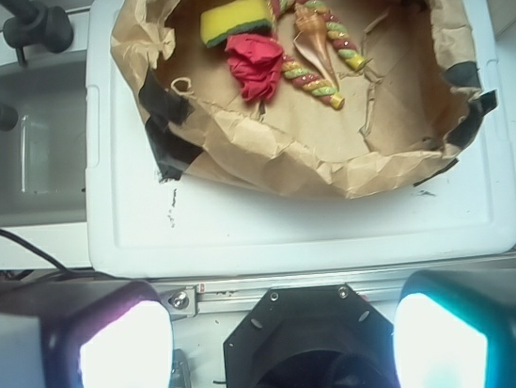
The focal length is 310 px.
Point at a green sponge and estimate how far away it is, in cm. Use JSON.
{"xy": [235, 19], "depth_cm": 26.0}
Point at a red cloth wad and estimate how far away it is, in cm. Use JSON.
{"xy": [255, 63], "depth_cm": 25.0}
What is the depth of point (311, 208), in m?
0.286
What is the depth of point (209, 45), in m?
0.263
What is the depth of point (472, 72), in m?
0.188
